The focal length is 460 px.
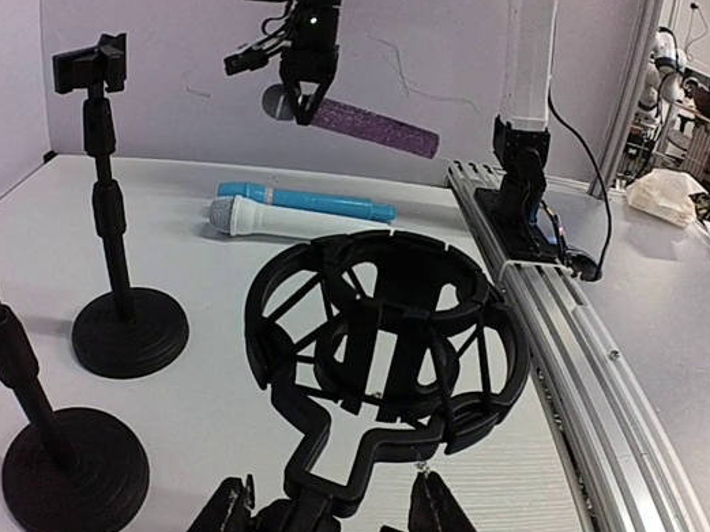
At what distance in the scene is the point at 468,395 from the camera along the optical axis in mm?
126

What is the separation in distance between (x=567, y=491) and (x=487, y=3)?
69.2cm

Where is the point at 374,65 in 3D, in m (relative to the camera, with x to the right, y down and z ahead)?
(0.033, -0.323, 0.702)

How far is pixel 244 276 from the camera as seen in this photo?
1.585ft

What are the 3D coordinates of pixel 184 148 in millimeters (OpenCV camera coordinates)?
(-297, -206, 759)

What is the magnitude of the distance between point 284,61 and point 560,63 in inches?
19.57

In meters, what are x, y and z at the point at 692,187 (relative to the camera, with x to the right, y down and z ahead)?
(0.684, -0.155, 0.759)

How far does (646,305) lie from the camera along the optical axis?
52.9cm

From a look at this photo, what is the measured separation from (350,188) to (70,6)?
1.913ft

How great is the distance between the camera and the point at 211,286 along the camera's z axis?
0.462 metres

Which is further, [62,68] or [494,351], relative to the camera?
[494,351]

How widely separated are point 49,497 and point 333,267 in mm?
259

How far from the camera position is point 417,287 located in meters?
0.159

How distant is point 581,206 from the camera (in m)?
0.775

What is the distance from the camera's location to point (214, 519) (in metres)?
0.070

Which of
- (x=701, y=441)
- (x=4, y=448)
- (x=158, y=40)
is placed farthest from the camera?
(x=158, y=40)

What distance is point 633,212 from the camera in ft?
2.626

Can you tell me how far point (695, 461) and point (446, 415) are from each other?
0.380 metres

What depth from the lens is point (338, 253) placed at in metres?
0.140

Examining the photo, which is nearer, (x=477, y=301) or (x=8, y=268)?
(x=477, y=301)

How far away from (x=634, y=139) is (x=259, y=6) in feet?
8.418

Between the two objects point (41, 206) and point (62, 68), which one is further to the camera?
point (41, 206)

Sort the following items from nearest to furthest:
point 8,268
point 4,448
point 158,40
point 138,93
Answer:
point 4,448
point 8,268
point 158,40
point 138,93
